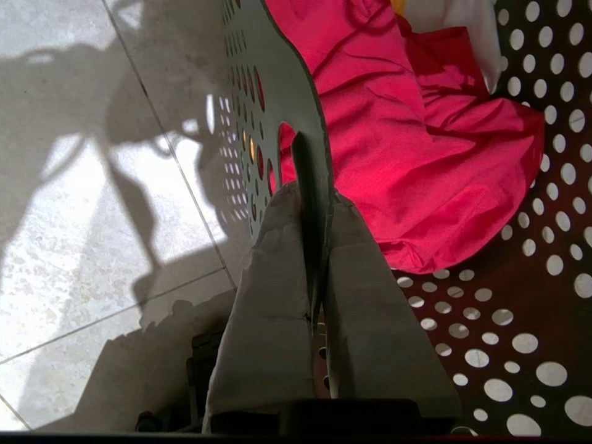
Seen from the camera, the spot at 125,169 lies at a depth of 19.3 in.
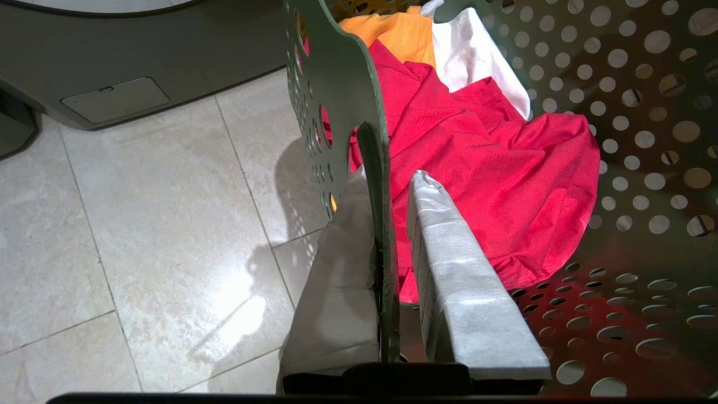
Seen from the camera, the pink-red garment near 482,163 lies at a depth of 11.8 in.
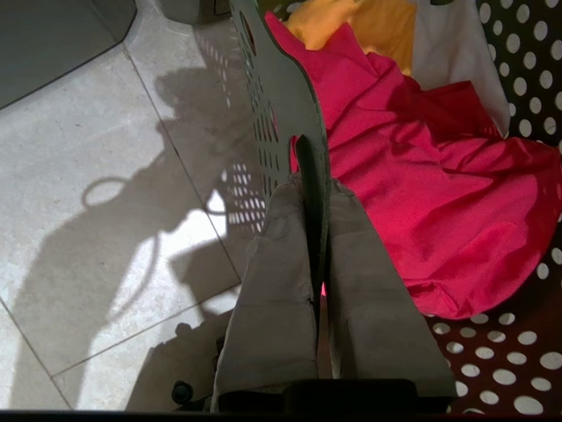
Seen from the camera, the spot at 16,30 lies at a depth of 17.9 in.
